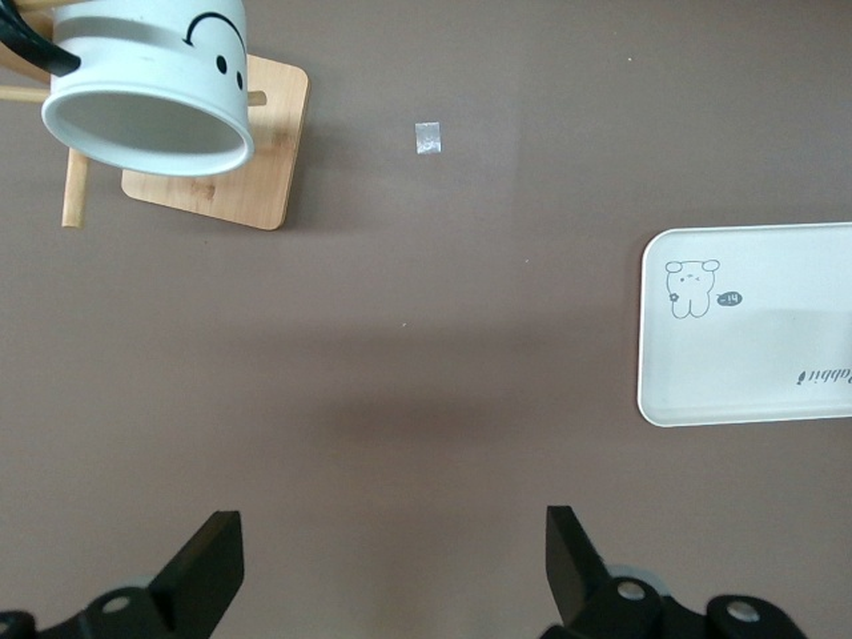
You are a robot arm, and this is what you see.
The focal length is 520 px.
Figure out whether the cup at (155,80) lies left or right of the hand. Left
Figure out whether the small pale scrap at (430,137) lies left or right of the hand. Right
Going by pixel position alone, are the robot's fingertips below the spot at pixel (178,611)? No
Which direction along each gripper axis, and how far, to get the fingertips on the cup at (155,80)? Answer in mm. 112 millimeters left, 165 millimeters up and 77 millimeters forward
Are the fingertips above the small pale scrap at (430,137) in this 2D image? No
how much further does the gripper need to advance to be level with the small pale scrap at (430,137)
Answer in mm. 376 millimeters
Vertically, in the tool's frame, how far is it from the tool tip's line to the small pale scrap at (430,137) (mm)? 219 millimeters up
